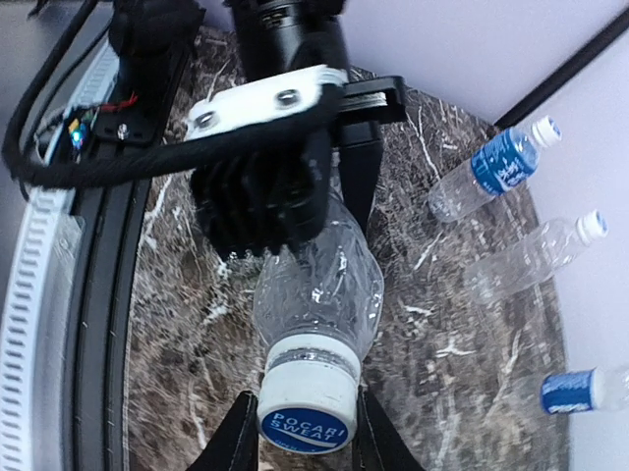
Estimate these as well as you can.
Input: How far does the cap seen at (306, 410) lie from the point of view of this shot?
Output: about 7.9 cm
Input: is the camera less than 20 cm away from the point at (296, 277)
True or false?
Output: true
Input: Camera-to-point at (179, 340) range?
Output: about 27.9 cm
Input: For this image, is the point at (451, 219) less than 20 cm away from the camera? True or false?
Output: false
Input: Compute the depth of the point at (179, 19) in camera coordinates.
Output: about 26.6 cm
